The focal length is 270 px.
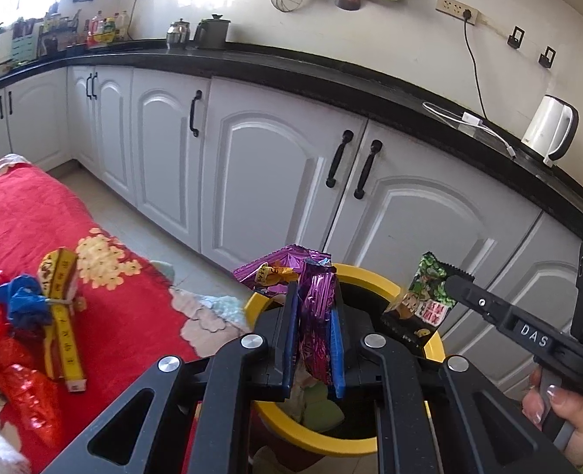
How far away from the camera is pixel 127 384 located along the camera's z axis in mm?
161

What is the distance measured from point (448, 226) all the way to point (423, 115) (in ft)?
0.739

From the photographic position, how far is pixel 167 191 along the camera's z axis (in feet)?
2.761

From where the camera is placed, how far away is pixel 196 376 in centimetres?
7.2

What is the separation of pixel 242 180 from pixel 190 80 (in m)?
0.309

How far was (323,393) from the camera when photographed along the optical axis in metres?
0.444

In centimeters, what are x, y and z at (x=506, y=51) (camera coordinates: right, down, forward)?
(74.3, -65.2, 53.4)

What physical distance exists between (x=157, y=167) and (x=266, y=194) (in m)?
0.445

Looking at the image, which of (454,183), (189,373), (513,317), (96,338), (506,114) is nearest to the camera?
(189,373)

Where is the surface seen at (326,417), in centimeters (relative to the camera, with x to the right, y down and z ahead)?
(5.8, 33.5, 41.3)

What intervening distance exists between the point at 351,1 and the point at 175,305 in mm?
1120

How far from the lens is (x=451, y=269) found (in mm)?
197

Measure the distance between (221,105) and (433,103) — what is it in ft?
2.350

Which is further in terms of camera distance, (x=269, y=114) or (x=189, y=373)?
(x=269, y=114)

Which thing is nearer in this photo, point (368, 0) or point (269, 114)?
point (269, 114)

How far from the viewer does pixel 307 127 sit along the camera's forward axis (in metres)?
0.510

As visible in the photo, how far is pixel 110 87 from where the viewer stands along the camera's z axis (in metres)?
0.752

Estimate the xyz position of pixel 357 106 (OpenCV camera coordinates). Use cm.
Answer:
(11.4, -23.2, 42.7)

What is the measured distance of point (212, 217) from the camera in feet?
2.588

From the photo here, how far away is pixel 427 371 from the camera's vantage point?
0.069 m

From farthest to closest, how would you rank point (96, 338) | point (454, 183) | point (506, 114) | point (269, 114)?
point (506, 114) → point (269, 114) → point (454, 183) → point (96, 338)

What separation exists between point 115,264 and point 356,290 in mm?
331

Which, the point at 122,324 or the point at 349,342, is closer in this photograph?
the point at 349,342
